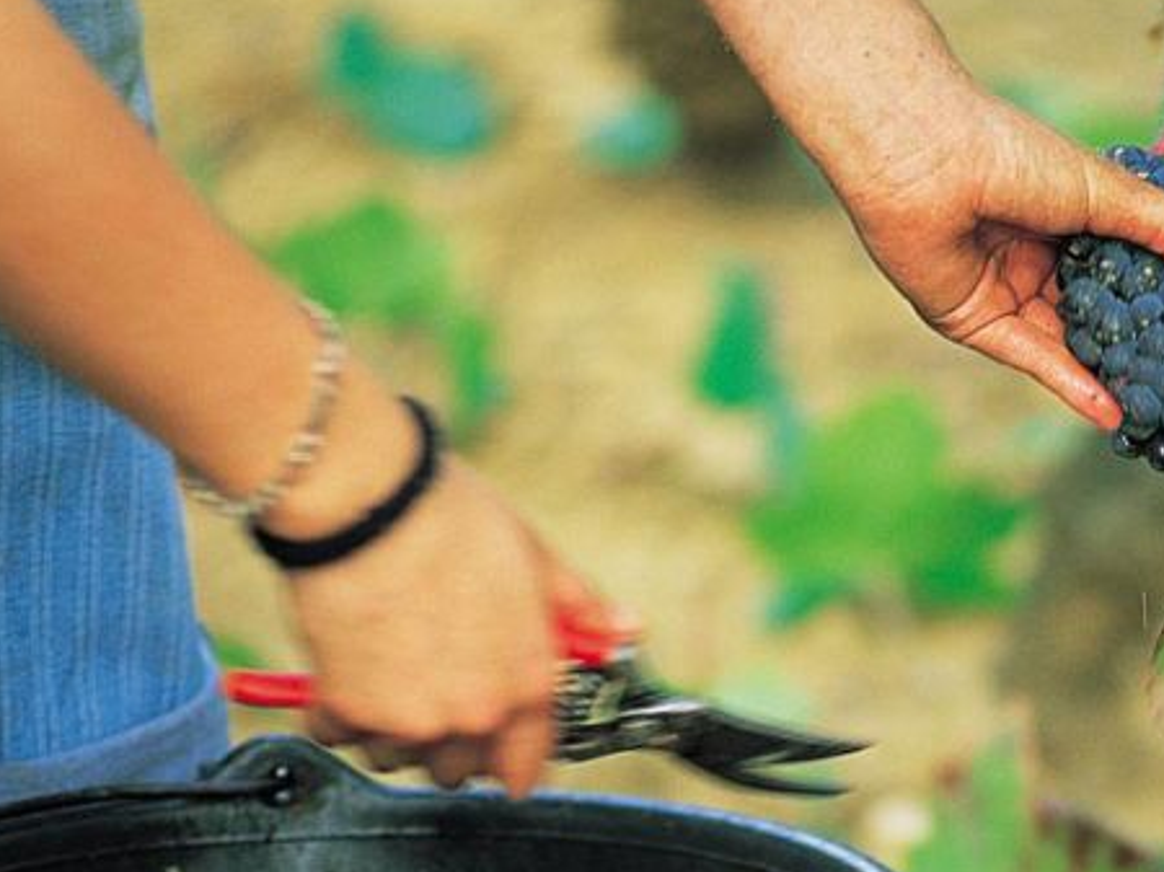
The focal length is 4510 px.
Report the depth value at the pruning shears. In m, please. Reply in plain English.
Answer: About 1.39m from the camera.
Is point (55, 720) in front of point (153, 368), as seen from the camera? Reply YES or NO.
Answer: NO
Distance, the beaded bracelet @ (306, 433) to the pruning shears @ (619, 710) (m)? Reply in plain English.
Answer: The distance is about 0.16m.
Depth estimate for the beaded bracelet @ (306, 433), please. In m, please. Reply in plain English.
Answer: 1.28m, roughly.
